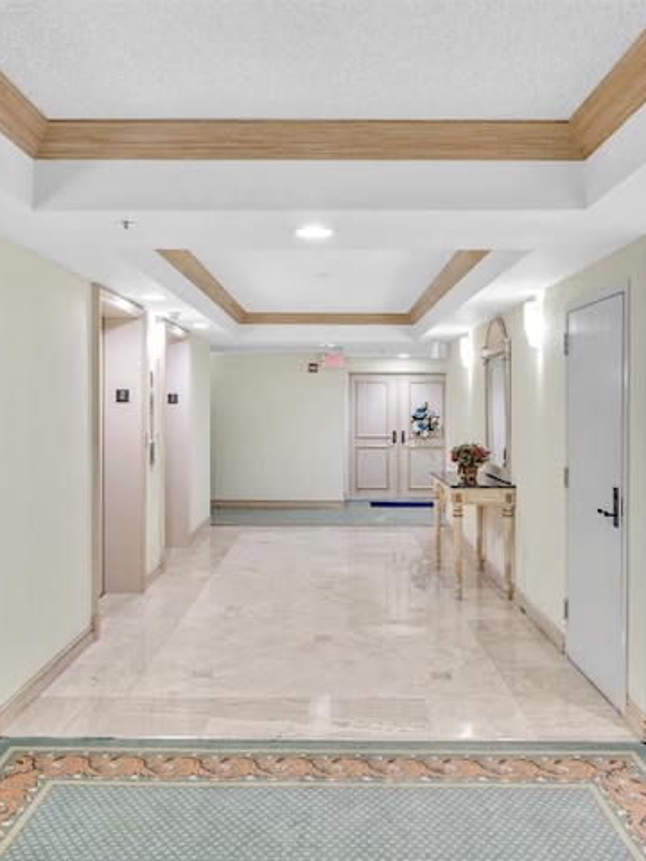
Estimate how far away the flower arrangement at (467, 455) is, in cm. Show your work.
Endpoints: (450, 456), (488, 453)
Actual size ≈ 33.1 cm
Apparent size = √((488 − 450)² + (456 − 453)²) = 38 px
Focal length ≈ 710 px
Depth = focal length × actual size ÷ apparent size = 710 × 33.1 ÷ 38 = 618.4 cm
